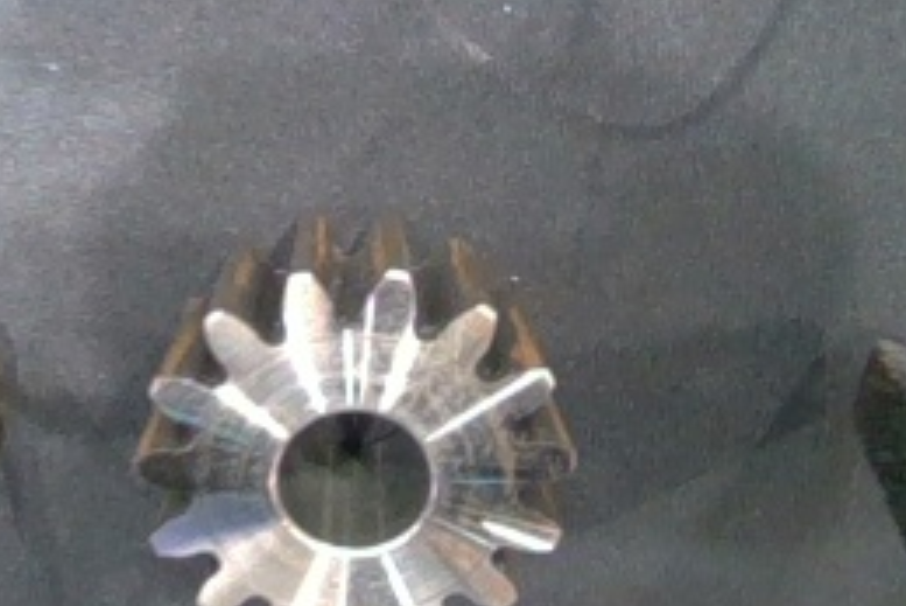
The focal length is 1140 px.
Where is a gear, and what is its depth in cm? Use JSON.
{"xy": [358, 436], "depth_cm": 11.6}
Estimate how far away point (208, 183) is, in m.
0.123
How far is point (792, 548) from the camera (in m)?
0.141
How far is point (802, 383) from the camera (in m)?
0.131
